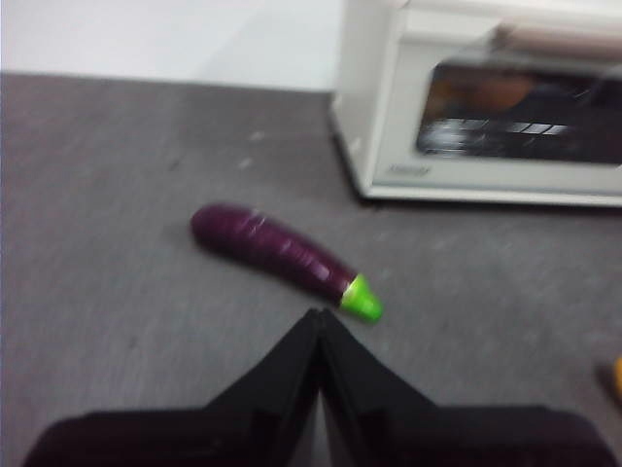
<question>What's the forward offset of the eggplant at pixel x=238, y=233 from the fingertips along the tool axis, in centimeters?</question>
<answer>Estimated 21.7 centimeters.</answer>
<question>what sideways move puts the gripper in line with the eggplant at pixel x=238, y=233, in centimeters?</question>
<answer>Looks like 6.3 centimeters left.</answer>
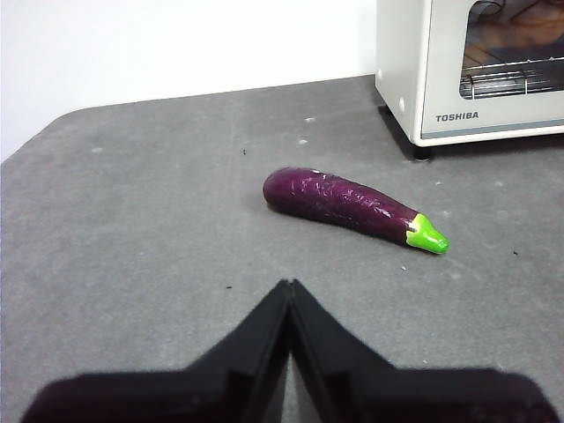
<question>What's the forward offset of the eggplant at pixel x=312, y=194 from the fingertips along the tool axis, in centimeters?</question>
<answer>Estimated 22.6 centimeters.</answer>
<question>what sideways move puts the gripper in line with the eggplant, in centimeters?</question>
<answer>Looks like 2.0 centimeters right.</answer>
